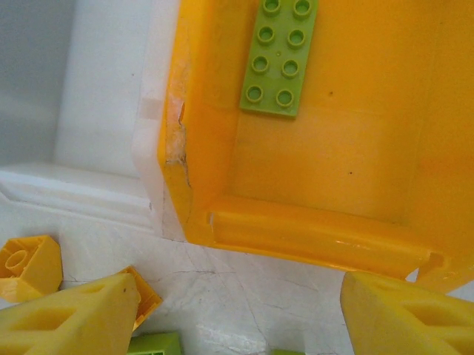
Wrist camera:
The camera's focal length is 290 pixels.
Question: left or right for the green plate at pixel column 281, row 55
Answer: From what I can see, right.

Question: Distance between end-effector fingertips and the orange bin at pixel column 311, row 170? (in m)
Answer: 0.090 meters.

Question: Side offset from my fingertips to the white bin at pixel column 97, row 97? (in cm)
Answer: It comes to 9.1 centimeters left.

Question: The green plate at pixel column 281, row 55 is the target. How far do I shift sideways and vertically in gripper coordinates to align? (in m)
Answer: It's 0.023 meters right and 0.063 meters up in the gripper's frame.

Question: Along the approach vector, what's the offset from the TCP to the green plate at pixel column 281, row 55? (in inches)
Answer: Still 3.9 inches.

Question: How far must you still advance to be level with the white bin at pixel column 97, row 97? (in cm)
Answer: About 12.4 centimeters along the axis.

